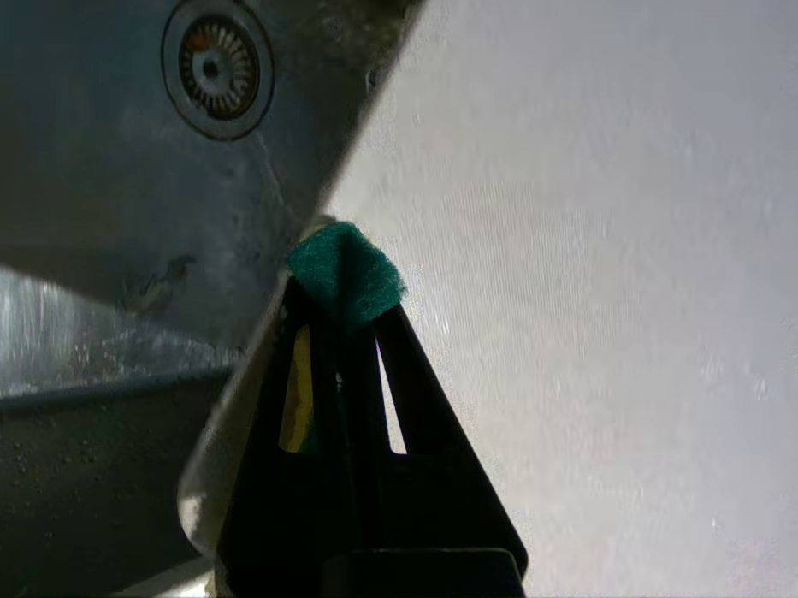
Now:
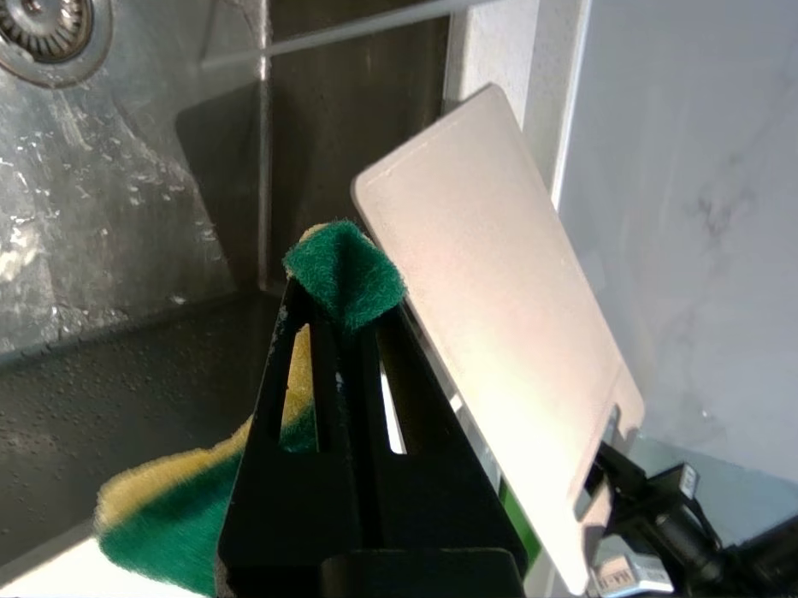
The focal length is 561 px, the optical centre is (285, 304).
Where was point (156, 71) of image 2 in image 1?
[305, 136]
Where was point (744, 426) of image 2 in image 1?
out of view
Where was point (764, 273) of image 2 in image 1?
out of view
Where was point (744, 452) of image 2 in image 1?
out of view
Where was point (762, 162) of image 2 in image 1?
out of view
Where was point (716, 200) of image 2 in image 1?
out of view
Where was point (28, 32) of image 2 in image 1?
[210, 90]
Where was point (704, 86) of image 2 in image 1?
out of view
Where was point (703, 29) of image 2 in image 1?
out of view
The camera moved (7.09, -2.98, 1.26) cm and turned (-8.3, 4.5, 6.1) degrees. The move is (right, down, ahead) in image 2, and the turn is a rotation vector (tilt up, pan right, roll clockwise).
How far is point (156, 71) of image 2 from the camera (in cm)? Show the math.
Match in image 1: (305, 136)
Lens distortion: small
Corrected for the turn = (305, 136) rotated by (8.3, -4.5, -6.1) degrees = (237, 44)
Shift in x = 237 - 156 = 81 px
Pixels from centre = 237 - 285 = -48 px
Depth = (focal length * move right - pixels from centre * move ahead) / shift = (561 * 7.09 - (-48) * 1.26) / 81 = (3977.49 - (-60.48)) / 81 = 4037.97 / 81 = 49.9 cm
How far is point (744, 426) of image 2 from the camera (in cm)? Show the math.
Match in image 1: out of view, so can't triangulate
Depth by eye: about 55.3 cm
